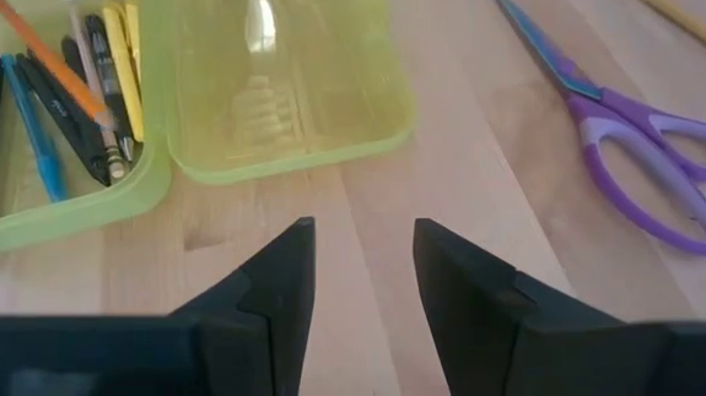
Query: How far left or right should I steer the arm to line up with the blue pen located at column 42, row 145? Measure in centimeters. A rough figure will do. Positive means right.
Result: -19
Query: Q: in the gripper's own frame, how should the end effector translate to align with the orange pencil located at column 93, row 107? Measure in centimeters. A rough figure will do. Count right and down as positive.
Result: -16, -1
Query: How far should I advance the hand so its fingertips are level with the orange pencil located at column 93, row 107? Measure in centimeters. A rough figure will do.
Result: 15
Query: Please estimate how far the blue pen located at column 42, row 145 lies ahead of the gripper tips along its pointing axis. Measure in centimeters. A rough figure will do.
Result: 14
Query: How much farther forward along the tool axis is the yellow highlighter located at column 113, row 11 than the fingertips? Measure in centimeters. A rough figure will do.
Result: 23
Query: quick one: wrist camera frame, up or down for the fingers to point at the yellow highlighter located at column 113, row 11
Result: up
